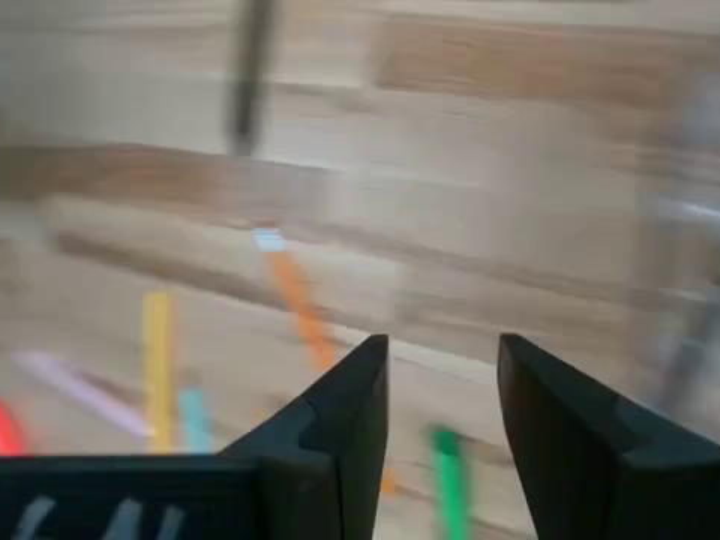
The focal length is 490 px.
Compare the depth of the spot at pixel column 342, row 89 and the spot at pixel column 51, row 197. Which is farther?
the spot at pixel column 51, row 197
Estimate the distance that separates the spot at pixel column 668, row 233 and the spot at pixel column 470, row 32.
about 132mm
If I'm looking through this camera, how far away is the spot at pixel column 641, row 105?
about 204mm
Figure out whether the spot at pixel column 470, row 32 or the spot at pixel column 113, row 233 is nearer the camera.
the spot at pixel column 470, row 32
please estimate depth for the spot at pixel column 588, row 188
about 218mm
Give the depth of the spot at pixel column 668, row 233 relative to the camera.
about 206mm
What's the spatial distance between the spot at pixel column 342, row 89 and the spot at pixel column 588, row 188?
about 137mm
